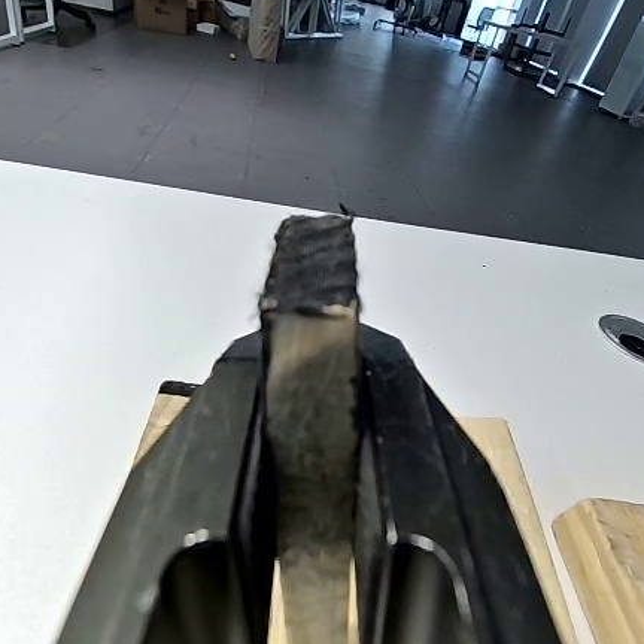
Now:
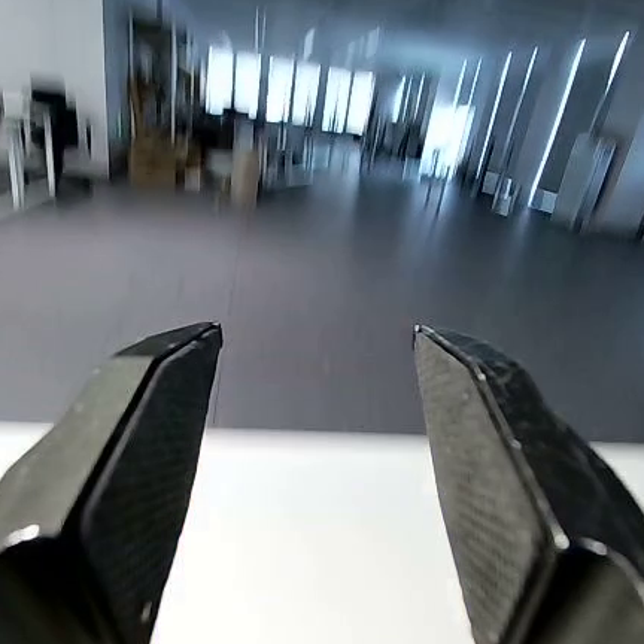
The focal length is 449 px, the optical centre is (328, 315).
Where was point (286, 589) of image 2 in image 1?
hidden
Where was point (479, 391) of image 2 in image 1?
on the gripper
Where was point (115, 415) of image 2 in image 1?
on the gripper
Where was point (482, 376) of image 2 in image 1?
on the gripper
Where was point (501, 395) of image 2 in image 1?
on the gripper
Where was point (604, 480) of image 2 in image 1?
on the gripper
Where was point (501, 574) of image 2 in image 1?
on the gripper
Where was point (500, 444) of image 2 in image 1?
on the gripper
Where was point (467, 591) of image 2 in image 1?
on the gripper
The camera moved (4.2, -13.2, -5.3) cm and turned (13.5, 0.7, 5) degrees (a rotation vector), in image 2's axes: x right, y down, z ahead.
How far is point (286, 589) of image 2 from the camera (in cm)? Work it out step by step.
Same point in image 1: hidden, so can't triangulate
Depth by eye ≈ 32.7 cm
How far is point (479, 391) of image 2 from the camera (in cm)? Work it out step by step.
Same point in image 1: it moves with the camera, so can't triangulate
Depth by eye ≈ 6.7 cm
